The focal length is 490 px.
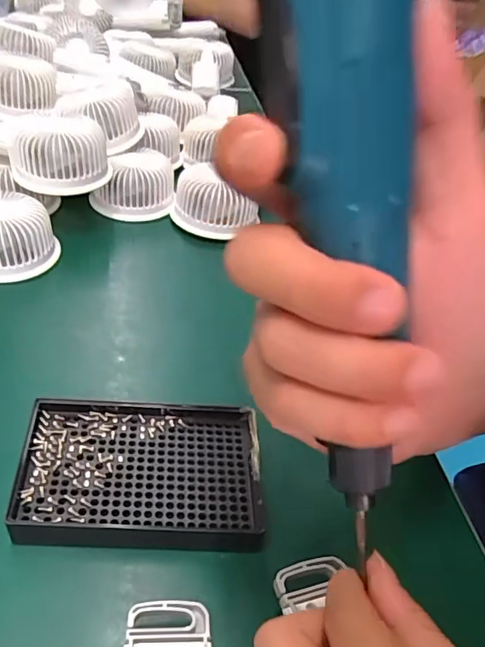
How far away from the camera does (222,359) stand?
36.6 cm

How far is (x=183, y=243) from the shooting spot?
496 mm

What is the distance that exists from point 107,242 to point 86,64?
0.990ft

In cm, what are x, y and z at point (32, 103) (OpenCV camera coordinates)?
(-22.5, -21.6, 54.3)

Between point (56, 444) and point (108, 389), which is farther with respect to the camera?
point (108, 389)

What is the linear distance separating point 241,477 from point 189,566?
0.061 meters

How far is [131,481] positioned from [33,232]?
252 millimetres

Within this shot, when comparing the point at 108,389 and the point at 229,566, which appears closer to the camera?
the point at 229,566

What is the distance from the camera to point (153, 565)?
0.796 feet

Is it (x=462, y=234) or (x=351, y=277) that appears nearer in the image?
(x=351, y=277)

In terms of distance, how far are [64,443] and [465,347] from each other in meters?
0.217

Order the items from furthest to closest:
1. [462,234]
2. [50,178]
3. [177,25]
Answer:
[177,25], [50,178], [462,234]

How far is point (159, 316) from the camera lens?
40.0 cm

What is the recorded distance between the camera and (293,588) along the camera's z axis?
22.2cm

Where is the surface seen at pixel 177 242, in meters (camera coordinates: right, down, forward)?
(-0.070, -0.069, 0.497)

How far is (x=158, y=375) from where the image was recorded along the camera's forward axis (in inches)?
13.87

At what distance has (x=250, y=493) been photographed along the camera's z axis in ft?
0.891

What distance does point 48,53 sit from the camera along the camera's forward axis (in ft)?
2.026

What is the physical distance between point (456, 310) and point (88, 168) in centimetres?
38.0

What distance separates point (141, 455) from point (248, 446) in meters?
0.067

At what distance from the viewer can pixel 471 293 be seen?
0.163 m

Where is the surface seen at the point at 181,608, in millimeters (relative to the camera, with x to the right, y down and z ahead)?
(-30, 138, 207)

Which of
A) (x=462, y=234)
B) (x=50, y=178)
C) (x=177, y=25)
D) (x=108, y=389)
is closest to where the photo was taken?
(x=462, y=234)
